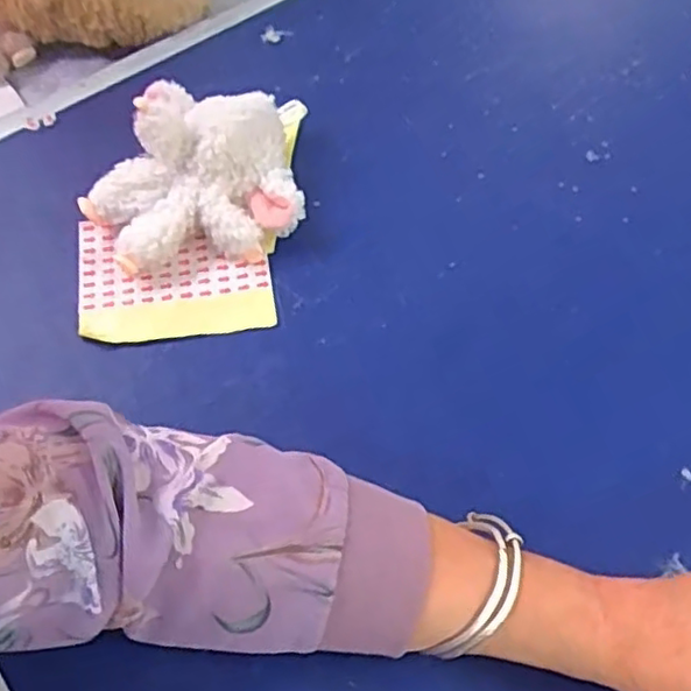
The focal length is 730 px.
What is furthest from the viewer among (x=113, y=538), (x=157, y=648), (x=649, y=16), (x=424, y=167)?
(x=649, y=16)

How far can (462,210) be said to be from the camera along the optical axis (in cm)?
51.1

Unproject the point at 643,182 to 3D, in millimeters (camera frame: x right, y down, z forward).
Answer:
(209, -114, 522)

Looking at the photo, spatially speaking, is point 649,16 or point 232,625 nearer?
point 232,625

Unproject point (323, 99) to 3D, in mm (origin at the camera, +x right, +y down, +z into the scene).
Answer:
(-17, -183, 548)

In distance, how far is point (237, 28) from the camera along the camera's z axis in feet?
1.938

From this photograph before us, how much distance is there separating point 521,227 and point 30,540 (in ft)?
1.189

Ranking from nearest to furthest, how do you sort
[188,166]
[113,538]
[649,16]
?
[113,538] → [188,166] → [649,16]

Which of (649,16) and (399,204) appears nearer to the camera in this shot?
(399,204)

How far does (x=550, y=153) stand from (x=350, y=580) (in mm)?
355

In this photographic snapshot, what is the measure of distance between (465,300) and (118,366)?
0.717 feet

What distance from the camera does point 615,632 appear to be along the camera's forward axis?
30.9 centimetres

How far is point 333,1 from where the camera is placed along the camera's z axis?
0.612 metres

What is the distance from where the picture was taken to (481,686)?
1.109 feet

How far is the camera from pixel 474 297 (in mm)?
472

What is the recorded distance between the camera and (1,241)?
480mm

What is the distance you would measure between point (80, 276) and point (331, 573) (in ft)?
0.858

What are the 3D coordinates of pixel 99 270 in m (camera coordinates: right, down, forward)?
(-0.155, -0.047, 0.460)

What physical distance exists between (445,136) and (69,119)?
274 millimetres

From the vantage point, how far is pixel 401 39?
23.16 inches

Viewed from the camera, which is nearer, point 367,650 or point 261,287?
point 367,650

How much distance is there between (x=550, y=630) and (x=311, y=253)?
0.269 m

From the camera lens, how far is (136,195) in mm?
461
